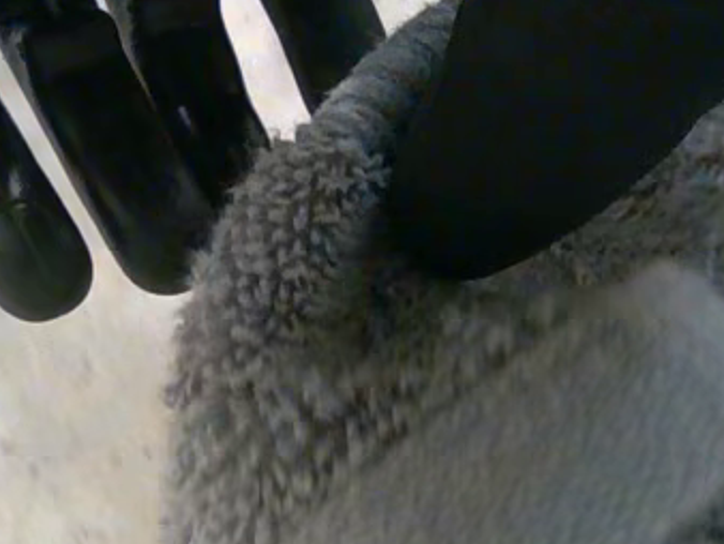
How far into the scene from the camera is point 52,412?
62.4cm

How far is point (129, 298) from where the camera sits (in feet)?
2.194

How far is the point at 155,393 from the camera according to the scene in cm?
61.4

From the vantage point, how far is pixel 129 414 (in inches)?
23.93

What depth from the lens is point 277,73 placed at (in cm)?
77.8

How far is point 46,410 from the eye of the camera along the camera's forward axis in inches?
24.65

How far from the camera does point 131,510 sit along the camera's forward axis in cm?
56.4
